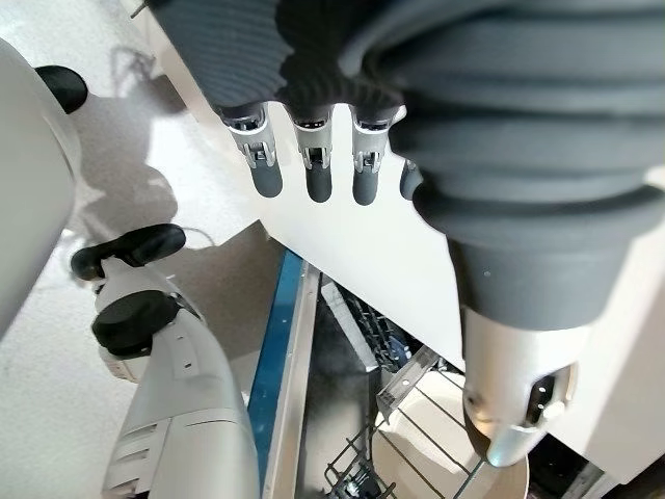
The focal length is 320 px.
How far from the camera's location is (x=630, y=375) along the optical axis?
179 millimetres

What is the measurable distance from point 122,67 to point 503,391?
66.4 cm

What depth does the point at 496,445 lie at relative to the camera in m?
0.085

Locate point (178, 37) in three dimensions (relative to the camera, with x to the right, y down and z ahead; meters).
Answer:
(-0.033, -0.047, 0.066)

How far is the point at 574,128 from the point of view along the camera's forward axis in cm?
4.2

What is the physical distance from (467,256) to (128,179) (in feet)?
2.153

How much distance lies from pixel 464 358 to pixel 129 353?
0.348 meters

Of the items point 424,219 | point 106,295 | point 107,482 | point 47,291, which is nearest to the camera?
point 424,219

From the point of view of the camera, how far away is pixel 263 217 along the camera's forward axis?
0.594m

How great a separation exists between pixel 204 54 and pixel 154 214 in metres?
0.623

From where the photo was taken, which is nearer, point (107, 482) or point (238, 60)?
point (238, 60)

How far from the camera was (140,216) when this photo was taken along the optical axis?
0.596 meters

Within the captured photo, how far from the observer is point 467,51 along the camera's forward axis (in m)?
0.042

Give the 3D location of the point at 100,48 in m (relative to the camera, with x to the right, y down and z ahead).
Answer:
(-0.359, -0.329, 0.480)

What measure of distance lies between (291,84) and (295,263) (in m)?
0.491

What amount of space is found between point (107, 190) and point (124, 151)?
74 millimetres

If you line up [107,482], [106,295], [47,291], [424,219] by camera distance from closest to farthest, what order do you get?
[424,219] < [107,482] < [106,295] < [47,291]

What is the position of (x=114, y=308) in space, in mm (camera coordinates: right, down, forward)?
(-232, 41, 335)

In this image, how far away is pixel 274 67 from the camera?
2.83 inches

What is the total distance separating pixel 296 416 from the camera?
377 millimetres

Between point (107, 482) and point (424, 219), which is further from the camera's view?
point (107, 482)

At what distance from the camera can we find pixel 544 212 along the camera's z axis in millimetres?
49

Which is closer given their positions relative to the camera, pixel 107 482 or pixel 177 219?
pixel 107 482
